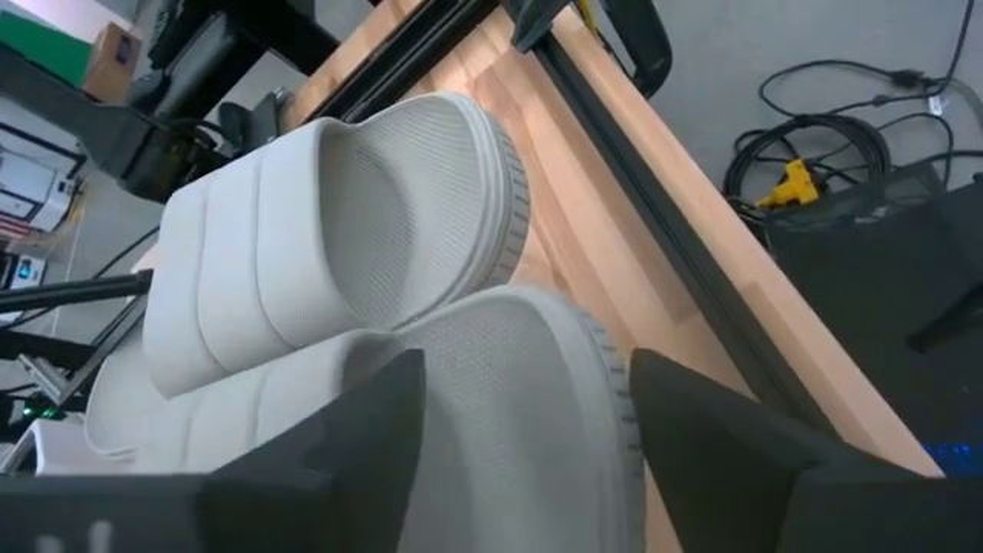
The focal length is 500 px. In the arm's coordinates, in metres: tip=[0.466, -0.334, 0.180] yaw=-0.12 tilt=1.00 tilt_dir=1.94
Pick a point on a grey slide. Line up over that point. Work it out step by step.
Grey slide: at (507, 415)
Spot straight below the gripper: (540, 368)
Error right in the image ≈ -0.009 m
Error up in the image ≈ -0.008 m
Image right, in the arm's axes = (cos(yaw), sin(yaw)) = (cos(-0.12), sin(-0.12)) = (0.993, -0.120)
Image up, in the arm's axes = (-sin(yaw), cos(yaw)) = (0.120, 0.993)
Move = error right × image right + error up × image up = -0.009 × (0.993, -0.120) + (-0.008) × (0.120, 0.993) = (-0.010, -0.007) m
New position = tip + move = (0.466, -0.334) + (-0.010, -0.007) = (0.456, -0.341) m
Length of the move = √((-0.010)² + (-0.007)²) = 0.012 m
Already lined up (within 0.02 m)? 0.012 < 0.02, so yes
